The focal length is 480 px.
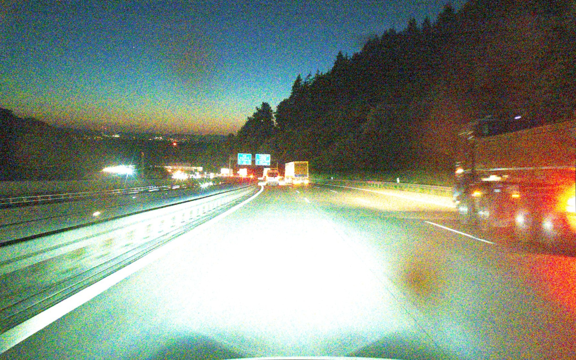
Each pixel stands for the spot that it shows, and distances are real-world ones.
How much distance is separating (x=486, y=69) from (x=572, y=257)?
63.1m

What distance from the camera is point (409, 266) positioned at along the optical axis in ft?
28.6

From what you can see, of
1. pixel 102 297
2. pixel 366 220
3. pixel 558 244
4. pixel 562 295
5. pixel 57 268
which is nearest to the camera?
pixel 102 297

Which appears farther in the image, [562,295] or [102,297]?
[562,295]

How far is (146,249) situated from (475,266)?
6598mm

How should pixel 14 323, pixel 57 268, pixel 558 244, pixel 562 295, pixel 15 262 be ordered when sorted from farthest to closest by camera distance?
pixel 558 244, pixel 57 268, pixel 562 295, pixel 15 262, pixel 14 323

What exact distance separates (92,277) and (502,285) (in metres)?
6.18

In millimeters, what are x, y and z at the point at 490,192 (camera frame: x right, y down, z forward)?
(5931, 429, 14547)

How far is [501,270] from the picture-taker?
834 cm

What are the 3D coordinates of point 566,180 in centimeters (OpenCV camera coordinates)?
(594, 8, 1050)

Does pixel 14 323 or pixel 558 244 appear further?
pixel 558 244

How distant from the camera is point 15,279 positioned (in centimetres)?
598

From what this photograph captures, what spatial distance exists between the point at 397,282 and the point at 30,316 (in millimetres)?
4897

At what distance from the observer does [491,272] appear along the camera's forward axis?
8105 mm

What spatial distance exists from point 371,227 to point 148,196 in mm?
7386

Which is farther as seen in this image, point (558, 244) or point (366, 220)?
point (366, 220)

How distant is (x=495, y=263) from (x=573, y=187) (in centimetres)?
325

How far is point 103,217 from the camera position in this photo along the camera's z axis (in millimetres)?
8295

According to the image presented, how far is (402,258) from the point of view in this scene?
946cm

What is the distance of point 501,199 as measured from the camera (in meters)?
13.7

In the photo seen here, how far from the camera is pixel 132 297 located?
20.1 ft

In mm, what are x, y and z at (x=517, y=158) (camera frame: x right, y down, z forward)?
(5848, -466, 12625)

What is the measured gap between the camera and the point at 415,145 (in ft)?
230
